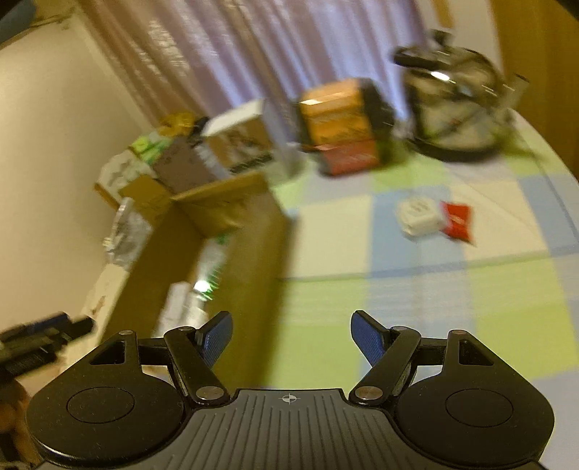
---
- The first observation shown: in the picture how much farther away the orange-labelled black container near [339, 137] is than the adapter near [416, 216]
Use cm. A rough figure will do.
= 9
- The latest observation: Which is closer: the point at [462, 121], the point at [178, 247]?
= point at [462, 121]
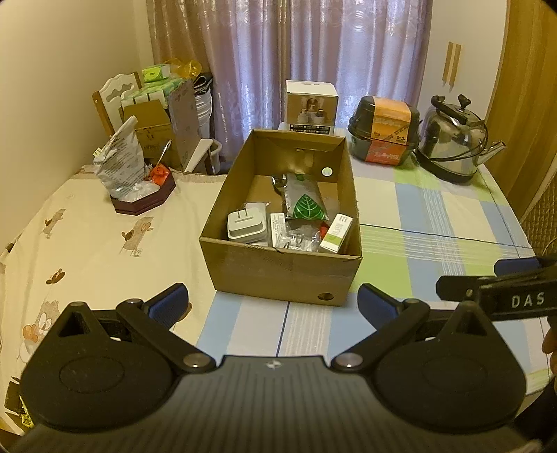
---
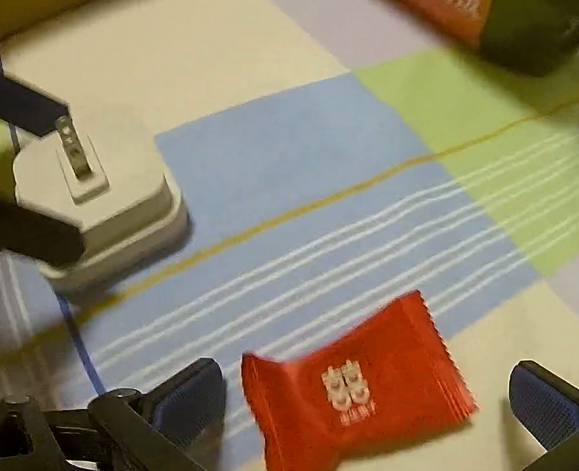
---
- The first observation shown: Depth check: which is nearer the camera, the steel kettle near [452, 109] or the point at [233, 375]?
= point at [233, 375]
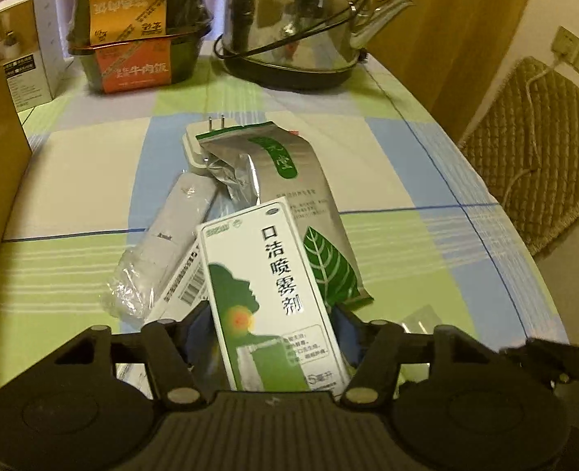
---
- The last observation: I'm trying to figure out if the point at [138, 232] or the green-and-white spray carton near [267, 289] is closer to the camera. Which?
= green-and-white spray carton near [267, 289]
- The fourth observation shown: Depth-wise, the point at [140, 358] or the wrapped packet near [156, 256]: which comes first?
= point at [140, 358]
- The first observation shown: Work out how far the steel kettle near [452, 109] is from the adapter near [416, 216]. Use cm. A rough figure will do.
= 22
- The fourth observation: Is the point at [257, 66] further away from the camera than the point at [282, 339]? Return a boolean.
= true
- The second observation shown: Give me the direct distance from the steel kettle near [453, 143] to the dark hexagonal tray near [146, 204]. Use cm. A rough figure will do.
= 108
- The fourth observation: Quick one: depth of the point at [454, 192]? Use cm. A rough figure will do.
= 34
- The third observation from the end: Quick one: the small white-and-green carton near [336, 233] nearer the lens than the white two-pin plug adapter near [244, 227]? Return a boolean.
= true
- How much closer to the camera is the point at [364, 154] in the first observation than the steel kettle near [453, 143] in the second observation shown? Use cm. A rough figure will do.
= 10
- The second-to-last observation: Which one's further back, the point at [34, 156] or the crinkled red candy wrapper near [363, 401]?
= point at [34, 156]
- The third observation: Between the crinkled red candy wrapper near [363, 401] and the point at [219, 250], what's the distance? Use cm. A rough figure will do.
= 8
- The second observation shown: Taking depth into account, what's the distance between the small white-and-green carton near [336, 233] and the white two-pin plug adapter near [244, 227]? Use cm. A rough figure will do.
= 15
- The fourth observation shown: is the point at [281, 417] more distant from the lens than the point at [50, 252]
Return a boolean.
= false
